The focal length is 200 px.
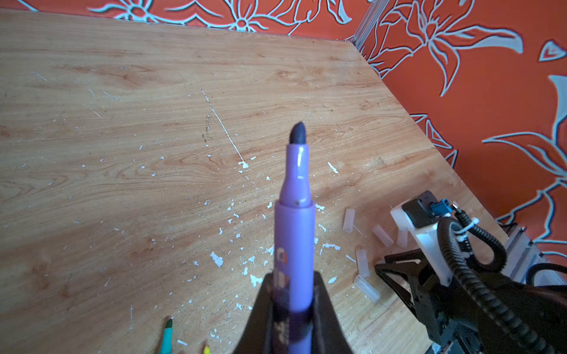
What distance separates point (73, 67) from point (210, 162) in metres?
0.26

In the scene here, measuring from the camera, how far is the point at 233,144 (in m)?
0.35

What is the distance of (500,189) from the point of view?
534mm

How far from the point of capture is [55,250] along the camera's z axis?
21.0cm

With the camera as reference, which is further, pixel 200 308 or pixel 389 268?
pixel 389 268

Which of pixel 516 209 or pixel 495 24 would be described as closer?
pixel 495 24

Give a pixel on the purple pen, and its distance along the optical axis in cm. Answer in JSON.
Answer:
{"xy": [295, 214], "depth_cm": 6.6}

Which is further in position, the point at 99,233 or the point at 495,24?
the point at 495,24

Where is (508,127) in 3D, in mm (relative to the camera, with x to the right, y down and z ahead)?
(550, -99, 496)

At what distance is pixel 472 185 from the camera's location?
581mm

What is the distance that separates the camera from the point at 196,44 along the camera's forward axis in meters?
0.44

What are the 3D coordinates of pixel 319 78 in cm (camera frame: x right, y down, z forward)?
(8.4, -23.1, 53.7)

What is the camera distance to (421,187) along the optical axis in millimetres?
458

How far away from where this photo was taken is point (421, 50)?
0.61m

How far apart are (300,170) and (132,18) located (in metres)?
0.58

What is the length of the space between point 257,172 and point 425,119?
60.8cm

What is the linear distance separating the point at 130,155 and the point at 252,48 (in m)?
0.37

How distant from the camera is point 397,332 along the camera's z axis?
285 mm
